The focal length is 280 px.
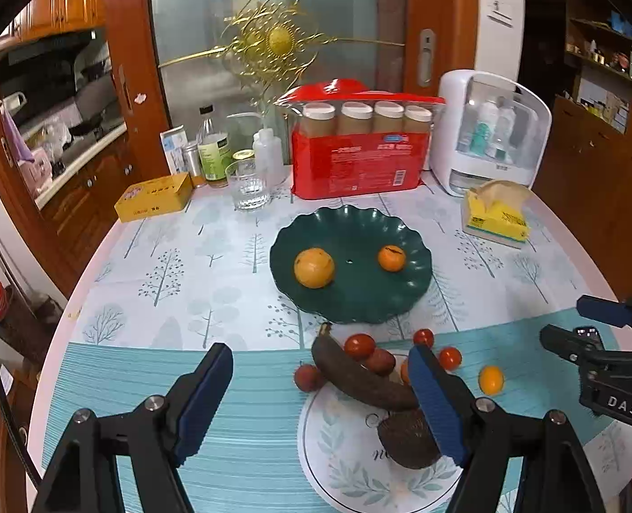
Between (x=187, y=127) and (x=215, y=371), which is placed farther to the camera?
(x=187, y=127)

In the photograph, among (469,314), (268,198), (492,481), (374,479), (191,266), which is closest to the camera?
(492,481)

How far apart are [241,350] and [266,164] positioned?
39.6 cm

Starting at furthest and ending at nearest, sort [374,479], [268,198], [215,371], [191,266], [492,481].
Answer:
[268,198], [191,266], [374,479], [215,371], [492,481]

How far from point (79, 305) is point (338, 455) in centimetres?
49.5

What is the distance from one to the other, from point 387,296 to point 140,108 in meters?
0.71

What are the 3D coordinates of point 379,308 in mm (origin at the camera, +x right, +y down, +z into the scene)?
(82, 66, 346)

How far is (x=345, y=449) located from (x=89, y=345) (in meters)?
0.40

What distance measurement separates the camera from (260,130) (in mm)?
535

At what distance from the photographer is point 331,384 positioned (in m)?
0.29

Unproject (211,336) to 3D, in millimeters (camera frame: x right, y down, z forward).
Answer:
(-137, 103, 333)

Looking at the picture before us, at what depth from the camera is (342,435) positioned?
0.24 m

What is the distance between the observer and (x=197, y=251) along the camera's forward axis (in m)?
0.46

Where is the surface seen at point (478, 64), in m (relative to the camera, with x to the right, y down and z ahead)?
(0.411, -0.504, 0.492)

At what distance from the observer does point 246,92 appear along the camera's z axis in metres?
0.58

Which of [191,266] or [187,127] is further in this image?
[187,127]

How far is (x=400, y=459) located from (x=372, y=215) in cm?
38.3

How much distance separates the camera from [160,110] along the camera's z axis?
546 mm

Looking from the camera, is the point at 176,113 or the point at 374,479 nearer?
the point at 374,479

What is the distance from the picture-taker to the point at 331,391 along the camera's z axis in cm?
28.1

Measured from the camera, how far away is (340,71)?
0.56 metres

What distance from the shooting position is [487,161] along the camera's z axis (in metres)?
0.48

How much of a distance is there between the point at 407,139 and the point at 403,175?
0.09m
